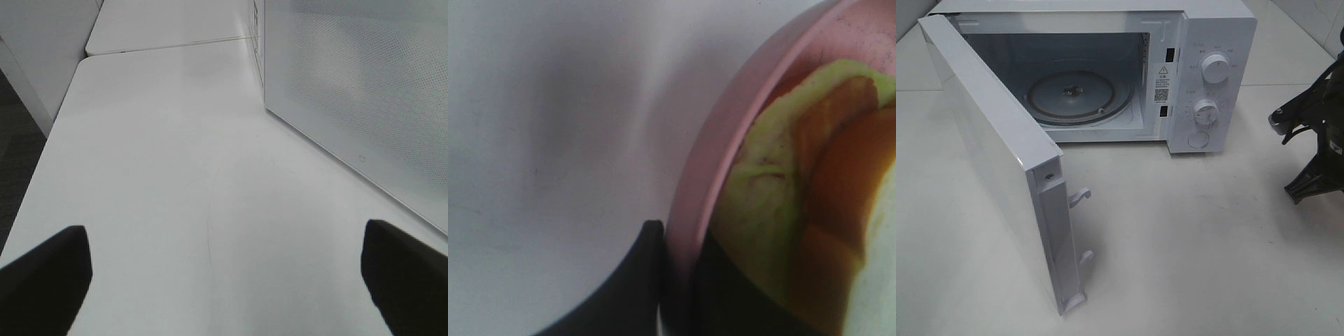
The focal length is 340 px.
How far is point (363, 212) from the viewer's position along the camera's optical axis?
1.347 feet

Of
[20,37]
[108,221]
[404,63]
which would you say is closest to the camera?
[404,63]

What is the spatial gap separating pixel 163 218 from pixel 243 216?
0.099 metres

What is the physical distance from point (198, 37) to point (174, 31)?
0.212 feet

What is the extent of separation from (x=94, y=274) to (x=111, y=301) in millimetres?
40

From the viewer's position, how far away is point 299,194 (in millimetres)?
437

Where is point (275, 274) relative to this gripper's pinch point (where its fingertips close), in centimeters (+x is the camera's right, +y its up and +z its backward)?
(5.7, -9.8, -25.1)

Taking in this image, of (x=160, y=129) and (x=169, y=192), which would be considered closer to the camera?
(x=169, y=192)

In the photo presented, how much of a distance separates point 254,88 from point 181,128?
0.481ft

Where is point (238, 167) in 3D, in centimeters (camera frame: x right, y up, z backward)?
(2.2, -2.1, -47.7)

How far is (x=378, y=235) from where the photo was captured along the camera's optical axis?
0.109m

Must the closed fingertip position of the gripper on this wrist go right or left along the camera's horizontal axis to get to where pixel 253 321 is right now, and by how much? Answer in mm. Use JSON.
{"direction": "right", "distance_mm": 30}

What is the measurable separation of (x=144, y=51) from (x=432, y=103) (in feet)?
1.815

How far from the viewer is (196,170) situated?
481 mm

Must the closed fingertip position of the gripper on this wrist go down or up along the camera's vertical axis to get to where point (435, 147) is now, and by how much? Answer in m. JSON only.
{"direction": "up", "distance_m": 0.036}

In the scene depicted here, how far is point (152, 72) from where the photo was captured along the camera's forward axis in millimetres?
654

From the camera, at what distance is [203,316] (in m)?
0.350

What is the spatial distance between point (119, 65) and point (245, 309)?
522mm

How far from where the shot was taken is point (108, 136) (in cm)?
54.8

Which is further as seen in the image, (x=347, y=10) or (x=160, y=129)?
(x=160, y=129)

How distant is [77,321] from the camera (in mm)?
360

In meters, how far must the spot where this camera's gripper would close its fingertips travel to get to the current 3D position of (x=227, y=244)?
0.290

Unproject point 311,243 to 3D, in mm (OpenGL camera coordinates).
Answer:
(100, -103, -390)

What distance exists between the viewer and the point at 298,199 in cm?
43.2

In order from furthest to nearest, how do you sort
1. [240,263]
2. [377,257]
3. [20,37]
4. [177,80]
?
1. [177,80]
2. [20,37]
3. [240,263]
4. [377,257]

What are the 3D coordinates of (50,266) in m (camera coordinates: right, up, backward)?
(-0.047, -0.031, -0.095)
